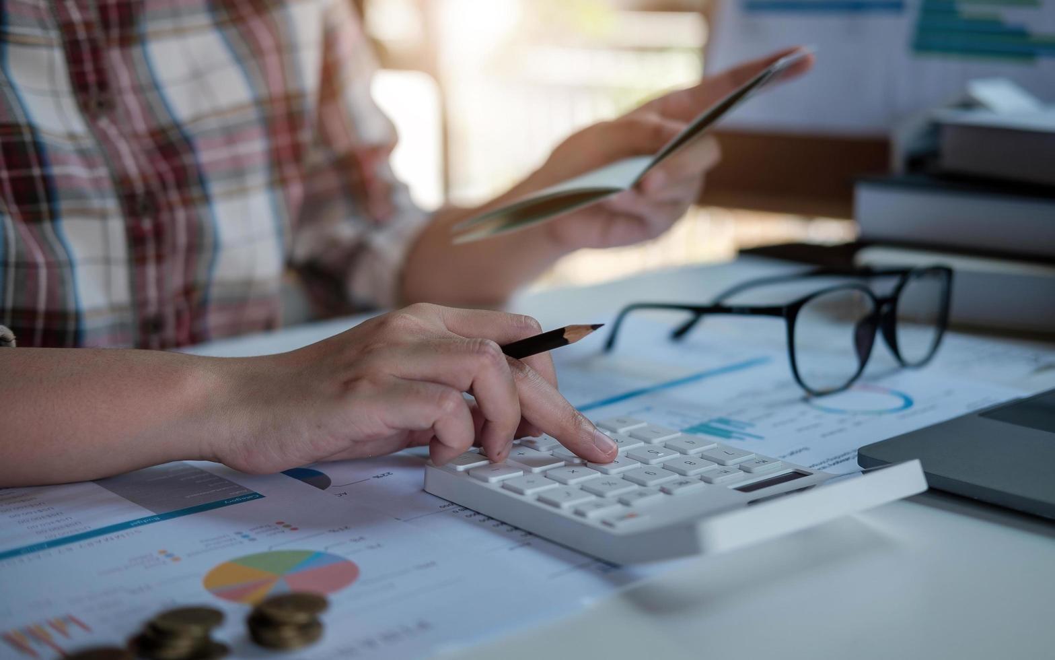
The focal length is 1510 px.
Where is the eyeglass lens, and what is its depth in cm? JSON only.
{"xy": [833, 338], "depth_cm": 76.8}
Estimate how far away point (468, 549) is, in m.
0.513
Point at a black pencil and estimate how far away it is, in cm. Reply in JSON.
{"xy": [548, 341], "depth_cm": 57.1}
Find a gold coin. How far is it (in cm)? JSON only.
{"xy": [287, 635], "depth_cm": 45.3}
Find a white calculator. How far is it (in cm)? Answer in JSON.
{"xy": [657, 493], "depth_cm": 52.5}
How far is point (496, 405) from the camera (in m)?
0.552
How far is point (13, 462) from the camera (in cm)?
55.7
